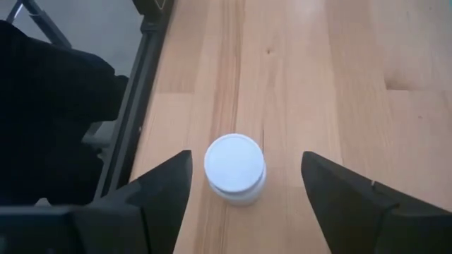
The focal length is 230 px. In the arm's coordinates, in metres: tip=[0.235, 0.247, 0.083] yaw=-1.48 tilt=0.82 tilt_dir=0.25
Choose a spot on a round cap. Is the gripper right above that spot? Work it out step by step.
Round cap: at (234, 162)
Spot straight below the gripper: (250, 177)
Offset right in the picture ≈ -0.008 m
Offset up in the picture ≈ 0.009 m
Picture right, in the arm's axes = (cos(yaw), sin(yaw)) = (cos(-1.48), sin(-1.48)) = (0.091, -0.996)
Picture up, in the arm's axes = (-sin(yaw), cos(yaw)) = (0.996, 0.091)
Move = offset right * picture right + offset up * picture up = -0.008 * (0.091, -0.996) + 0.009 * (0.996, 0.091) = (0.008, 0.009) m
Target = tip + move = (0.235, 0.247) + (0.008, 0.009) = (0.243, 0.256) m
Length of the move = sqrt(0.008^2 + 0.009^2) = 0.012 m
Lined up (within 0.02 m)? 0.012 < 0.02, so yes
